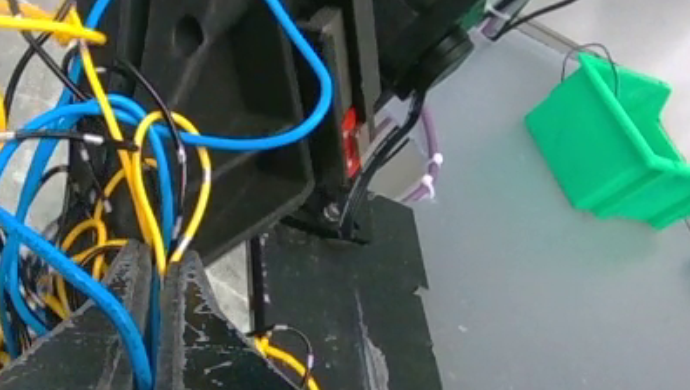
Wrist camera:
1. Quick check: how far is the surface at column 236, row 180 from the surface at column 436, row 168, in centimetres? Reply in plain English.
The direct distance between the surface at column 236, row 180 and the surface at column 436, row 168 works out to 38.1 cm.
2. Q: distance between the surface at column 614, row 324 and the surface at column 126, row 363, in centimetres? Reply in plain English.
The surface at column 614, row 324 and the surface at column 126, row 363 are 57.4 cm apart.
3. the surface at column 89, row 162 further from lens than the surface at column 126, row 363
Yes.
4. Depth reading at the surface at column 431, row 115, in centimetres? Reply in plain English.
The surface at column 431, row 115 appears at a camera distance of 63.6 cm.
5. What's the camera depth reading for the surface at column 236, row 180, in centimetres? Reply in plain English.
From the viewpoint of this photo, the surface at column 236, row 180 is 20.3 cm away.
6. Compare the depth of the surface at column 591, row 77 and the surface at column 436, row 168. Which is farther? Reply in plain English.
As for the surface at column 591, row 77 and the surface at column 436, row 168, the farther away is the surface at column 591, row 77.
